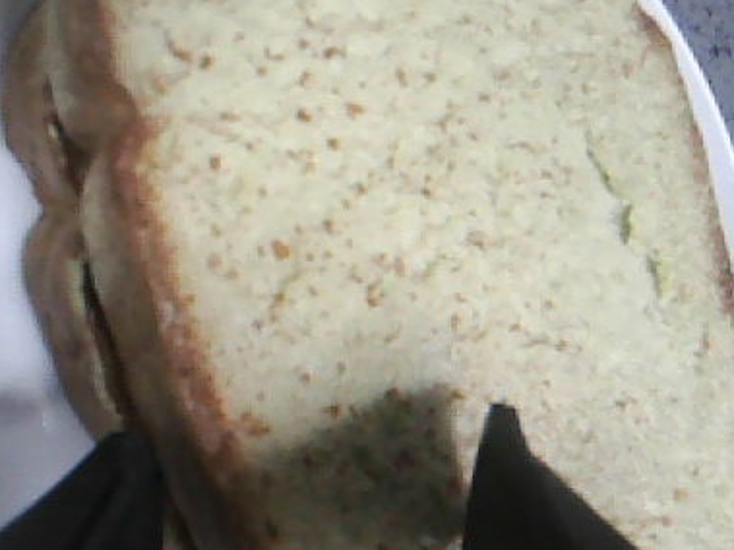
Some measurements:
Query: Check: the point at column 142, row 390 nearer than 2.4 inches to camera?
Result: No.
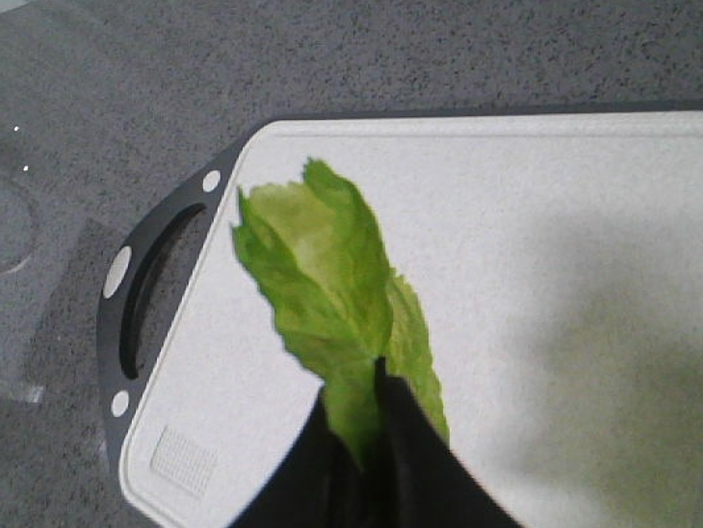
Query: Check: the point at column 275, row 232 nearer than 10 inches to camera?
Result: Yes.
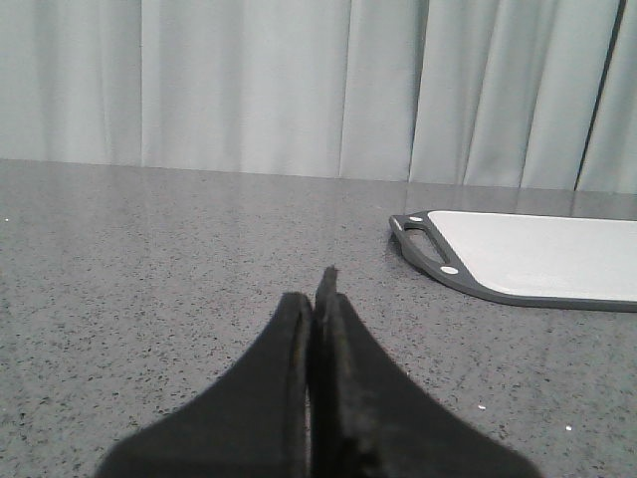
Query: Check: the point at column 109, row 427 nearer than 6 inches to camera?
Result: No.
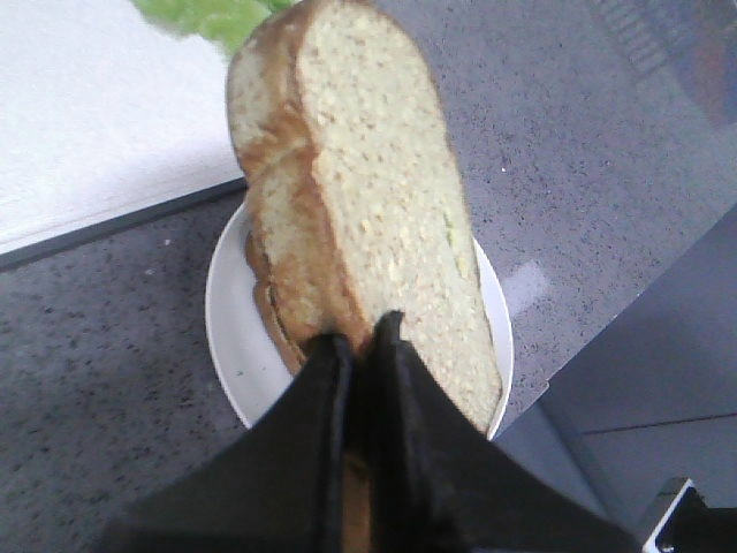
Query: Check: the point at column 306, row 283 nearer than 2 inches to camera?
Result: No.
